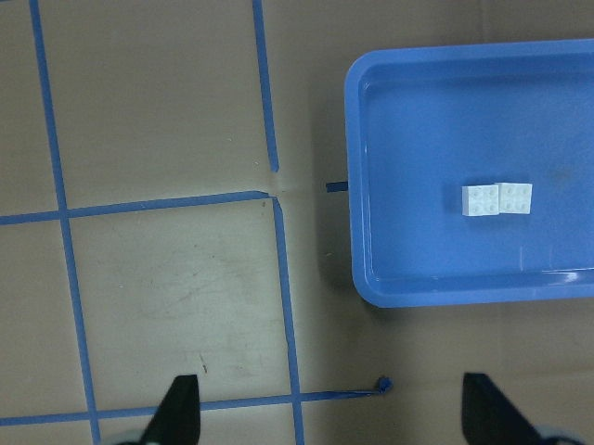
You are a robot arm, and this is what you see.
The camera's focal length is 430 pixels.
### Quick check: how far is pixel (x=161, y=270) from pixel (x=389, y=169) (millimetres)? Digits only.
280

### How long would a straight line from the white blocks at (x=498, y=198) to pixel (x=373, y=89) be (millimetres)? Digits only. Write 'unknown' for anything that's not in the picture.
178

